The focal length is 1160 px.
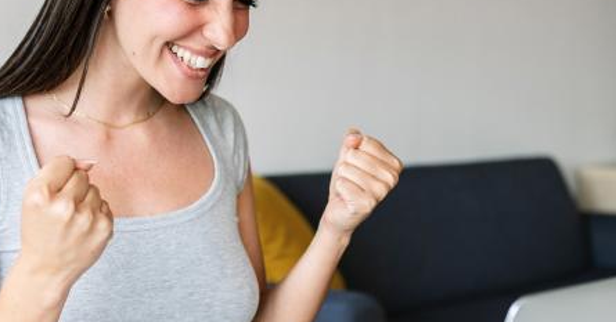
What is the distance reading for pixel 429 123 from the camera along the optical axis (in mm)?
3721

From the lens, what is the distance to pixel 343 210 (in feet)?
4.45

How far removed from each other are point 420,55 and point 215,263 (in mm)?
2342

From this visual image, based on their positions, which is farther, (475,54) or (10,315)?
(475,54)

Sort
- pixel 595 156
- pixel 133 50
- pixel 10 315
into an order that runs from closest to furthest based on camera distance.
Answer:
pixel 10 315, pixel 133 50, pixel 595 156

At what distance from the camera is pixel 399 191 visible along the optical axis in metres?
3.37

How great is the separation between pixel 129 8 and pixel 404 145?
2.35m

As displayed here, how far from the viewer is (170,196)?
1.44 metres

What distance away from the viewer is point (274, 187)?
298 centimetres

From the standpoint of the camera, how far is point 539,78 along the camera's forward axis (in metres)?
4.18

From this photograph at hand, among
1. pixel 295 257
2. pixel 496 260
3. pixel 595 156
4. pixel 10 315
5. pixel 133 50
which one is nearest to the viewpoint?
pixel 10 315

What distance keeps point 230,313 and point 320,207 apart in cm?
163

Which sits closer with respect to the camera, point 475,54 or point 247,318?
point 247,318

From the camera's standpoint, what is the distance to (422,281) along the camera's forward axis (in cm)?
331

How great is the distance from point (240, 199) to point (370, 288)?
1569 mm

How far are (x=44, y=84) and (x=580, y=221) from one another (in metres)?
2.96

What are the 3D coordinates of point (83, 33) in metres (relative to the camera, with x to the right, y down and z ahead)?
(-0.26, -0.15, 1.37)

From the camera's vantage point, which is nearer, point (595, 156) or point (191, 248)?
point (191, 248)

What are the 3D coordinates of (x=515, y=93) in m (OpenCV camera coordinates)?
(0.73, -0.24, 4.07)

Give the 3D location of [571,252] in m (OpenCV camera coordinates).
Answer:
(0.89, 0.31, 3.91)

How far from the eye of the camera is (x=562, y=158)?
4334mm

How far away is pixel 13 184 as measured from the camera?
4.27 feet

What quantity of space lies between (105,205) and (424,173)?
8.25 ft
